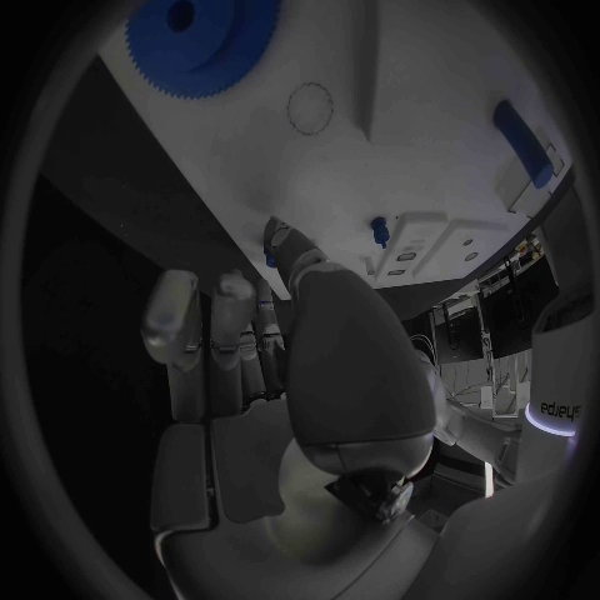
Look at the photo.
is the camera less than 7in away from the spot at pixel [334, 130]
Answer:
yes
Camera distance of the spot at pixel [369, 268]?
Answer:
7.3in
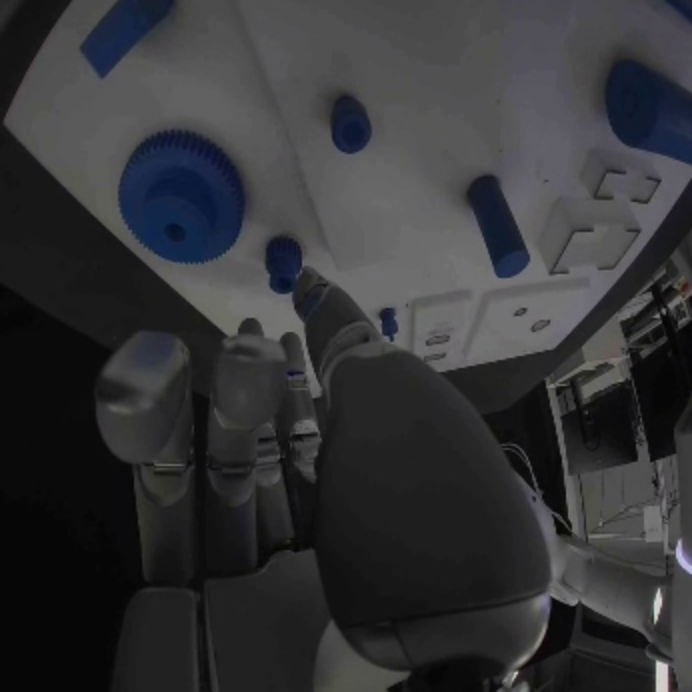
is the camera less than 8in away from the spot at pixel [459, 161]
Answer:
yes
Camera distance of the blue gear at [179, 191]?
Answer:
3.7in
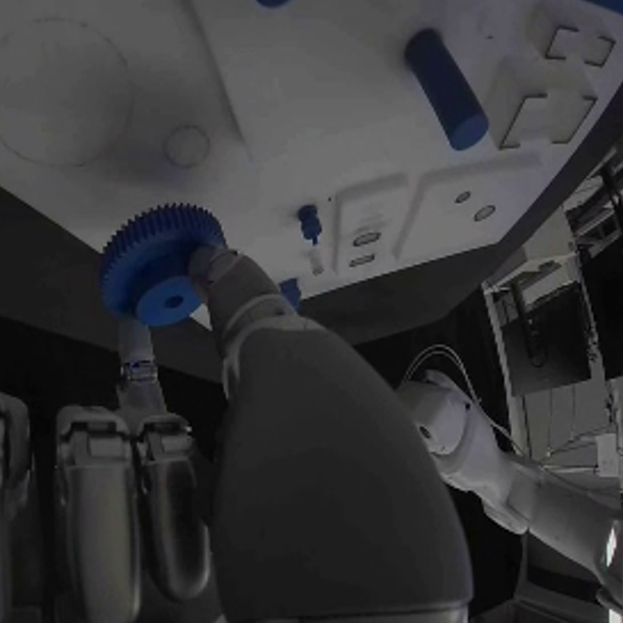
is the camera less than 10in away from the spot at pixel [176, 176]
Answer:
yes
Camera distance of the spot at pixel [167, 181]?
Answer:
5.8in
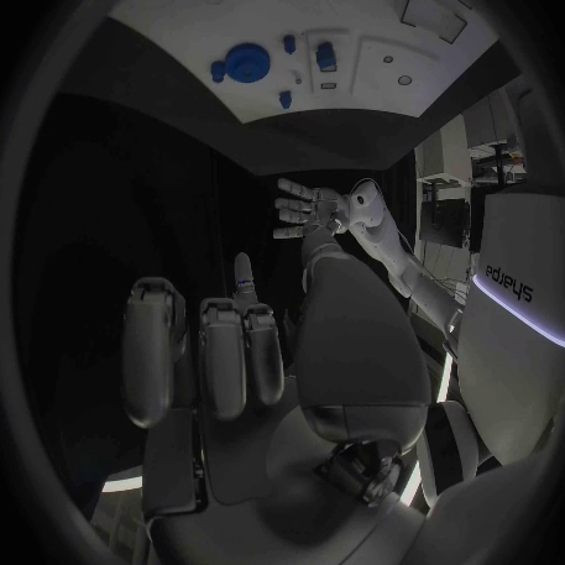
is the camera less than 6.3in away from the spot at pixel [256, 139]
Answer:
no
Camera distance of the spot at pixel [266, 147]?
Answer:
17.1in
